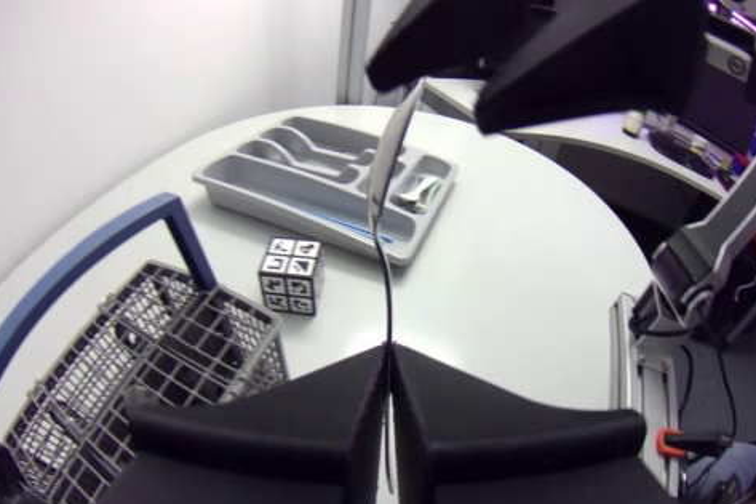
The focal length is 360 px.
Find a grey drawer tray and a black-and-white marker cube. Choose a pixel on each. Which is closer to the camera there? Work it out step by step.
Grey drawer tray: at (291, 176), depth ~ 52.3 cm
Black-and-white marker cube: at (291, 272), depth ~ 35.9 cm
Depths: 35.9 < 52.3
Answer: black-and-white marker cube
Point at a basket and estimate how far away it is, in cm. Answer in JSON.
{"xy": [176, 341], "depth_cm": 21.9}
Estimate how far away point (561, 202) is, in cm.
63.9
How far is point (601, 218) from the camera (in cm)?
61.8
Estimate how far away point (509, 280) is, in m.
0.466
